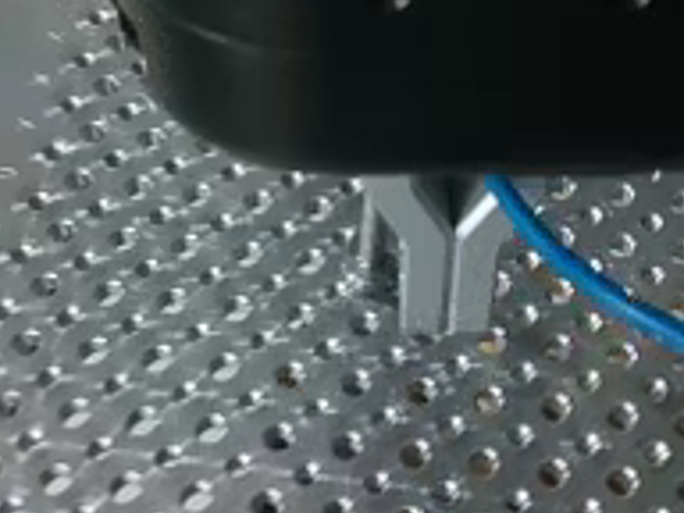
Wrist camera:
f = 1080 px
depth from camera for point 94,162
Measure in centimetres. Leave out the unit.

36.3

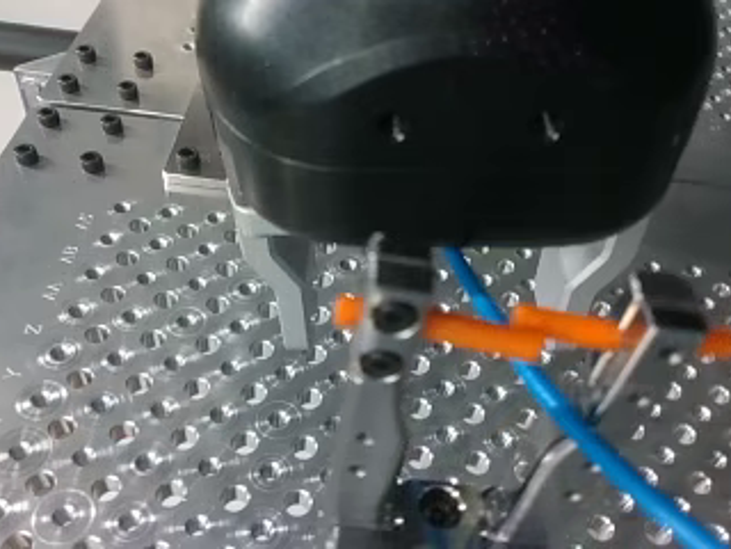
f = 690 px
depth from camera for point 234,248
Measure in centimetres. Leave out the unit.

29.9

